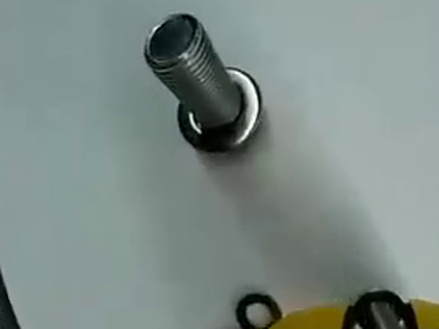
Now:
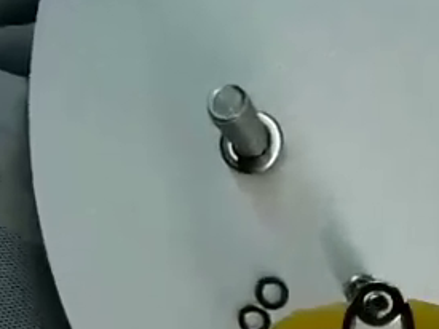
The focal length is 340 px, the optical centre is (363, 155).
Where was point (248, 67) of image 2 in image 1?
[219, 23]
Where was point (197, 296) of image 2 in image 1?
[164, 315]
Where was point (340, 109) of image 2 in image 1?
[337, 65]
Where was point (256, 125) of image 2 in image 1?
[222, 80]
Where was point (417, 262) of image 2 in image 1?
out of view
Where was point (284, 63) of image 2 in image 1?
[264, 14]
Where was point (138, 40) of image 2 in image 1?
[95, 7]
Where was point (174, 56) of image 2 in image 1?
[134, 19]
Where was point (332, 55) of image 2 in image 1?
[324, 2]
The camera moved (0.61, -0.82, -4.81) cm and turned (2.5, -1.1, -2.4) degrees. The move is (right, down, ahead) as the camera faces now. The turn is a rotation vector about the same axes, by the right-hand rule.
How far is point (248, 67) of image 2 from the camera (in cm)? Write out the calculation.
Match in image 1: (219, 23)
Lens distortion: too large to triangulate
Depth ≈ 21.3 cm
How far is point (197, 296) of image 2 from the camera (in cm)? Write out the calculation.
Match in image 1: (164, 315)
Lens distortion: too large to triangulate
Depth ≈ 16.8 cm
